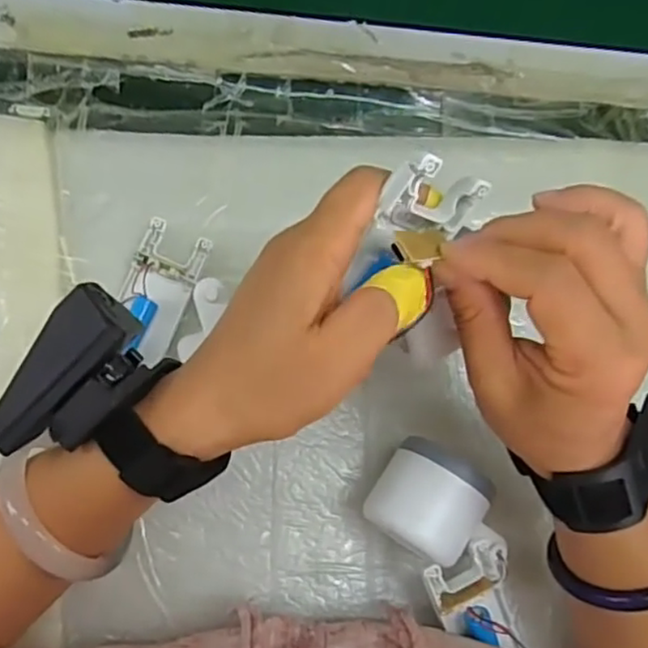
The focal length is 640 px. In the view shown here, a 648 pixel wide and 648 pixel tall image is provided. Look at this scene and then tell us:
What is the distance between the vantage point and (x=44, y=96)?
395 mm

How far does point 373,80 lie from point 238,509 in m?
0.284

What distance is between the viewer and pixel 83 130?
394 millimetres

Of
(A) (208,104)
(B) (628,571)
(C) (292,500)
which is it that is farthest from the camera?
(A) (208,104)

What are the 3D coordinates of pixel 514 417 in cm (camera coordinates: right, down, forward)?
(7.8, 4.0, 26.8)

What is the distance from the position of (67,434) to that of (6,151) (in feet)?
0.720

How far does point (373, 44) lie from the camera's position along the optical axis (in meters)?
0.441

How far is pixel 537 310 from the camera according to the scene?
9.34 inches

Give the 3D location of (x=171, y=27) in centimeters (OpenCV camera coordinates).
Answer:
(-9.8, -18.5, 42.2)

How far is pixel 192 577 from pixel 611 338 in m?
0.257

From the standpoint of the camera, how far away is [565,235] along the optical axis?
245 millimetres

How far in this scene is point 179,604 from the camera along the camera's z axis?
0.348 meters

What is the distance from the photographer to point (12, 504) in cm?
25.0

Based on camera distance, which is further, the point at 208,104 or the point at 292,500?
the point at 208,104

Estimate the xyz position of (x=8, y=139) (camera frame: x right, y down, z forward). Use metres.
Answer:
(-0.188, -0.107, 0.381)

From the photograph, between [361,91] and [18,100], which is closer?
[18,100]

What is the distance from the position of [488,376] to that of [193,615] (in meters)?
0.218

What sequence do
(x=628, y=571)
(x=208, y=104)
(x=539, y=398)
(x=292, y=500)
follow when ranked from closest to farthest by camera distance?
1. (x=539, y=398)
2. (x=628, y=571)
3. (x=292, y=500)
4. (x=208, y=104)

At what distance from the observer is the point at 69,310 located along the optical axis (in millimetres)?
238

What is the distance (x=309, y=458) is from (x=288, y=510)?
33mm

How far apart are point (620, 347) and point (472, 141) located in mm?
235

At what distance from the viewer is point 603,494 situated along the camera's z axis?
28.4 cm
